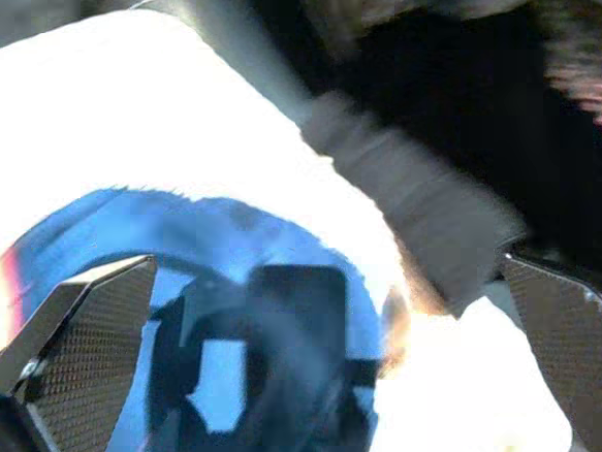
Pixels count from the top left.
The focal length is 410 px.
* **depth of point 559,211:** 7.3 inches
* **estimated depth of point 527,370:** 7.1 inches
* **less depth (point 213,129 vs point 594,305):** Point 594,305
